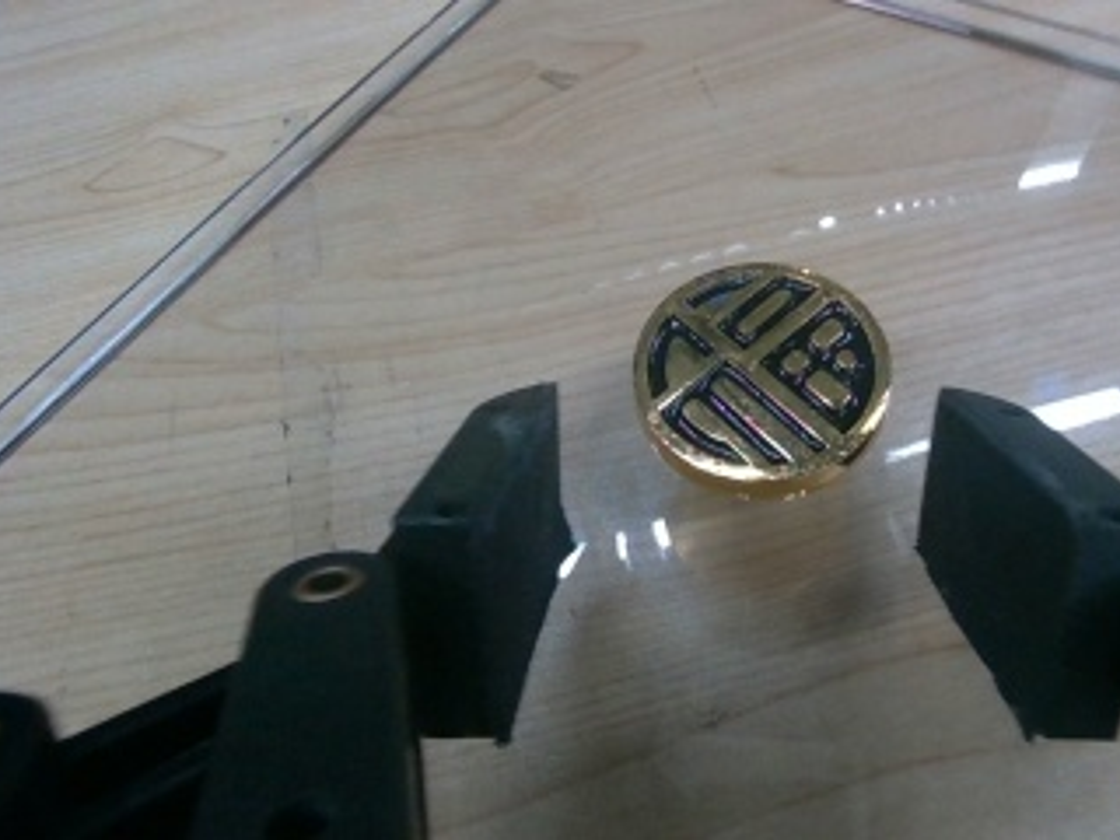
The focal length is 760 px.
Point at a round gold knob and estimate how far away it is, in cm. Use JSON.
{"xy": [761, 355], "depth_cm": 9.8}
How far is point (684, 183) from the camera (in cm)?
15.9
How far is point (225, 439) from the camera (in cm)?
13.8
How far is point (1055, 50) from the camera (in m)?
0.170
